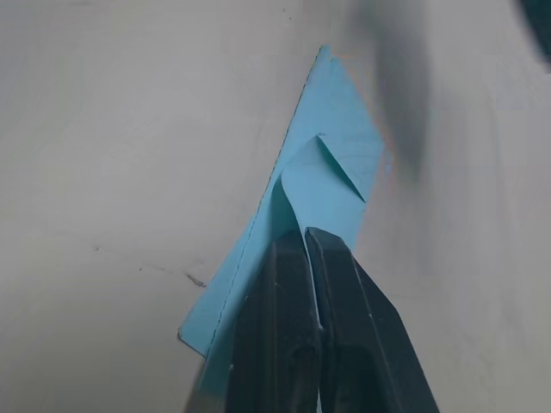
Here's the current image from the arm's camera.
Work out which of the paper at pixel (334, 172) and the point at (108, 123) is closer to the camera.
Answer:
The point at (108, 123)
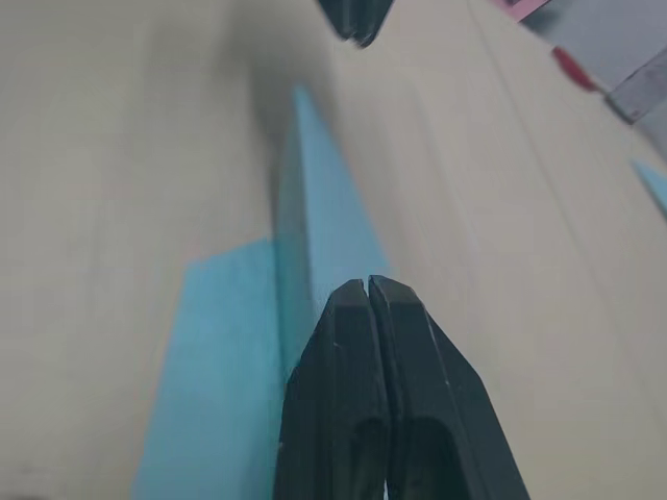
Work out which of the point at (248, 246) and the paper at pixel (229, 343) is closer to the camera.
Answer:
The paper at pixel (229, 343)
